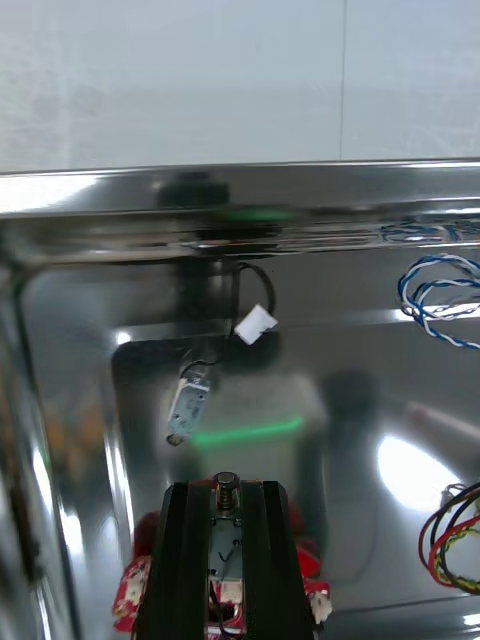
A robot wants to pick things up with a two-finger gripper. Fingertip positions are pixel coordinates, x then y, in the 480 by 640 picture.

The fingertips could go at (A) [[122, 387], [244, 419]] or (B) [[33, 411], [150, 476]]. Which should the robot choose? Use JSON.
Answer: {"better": "A", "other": "misses"}

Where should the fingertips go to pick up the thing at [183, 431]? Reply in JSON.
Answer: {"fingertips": [[141, 393], [226, 415]]}

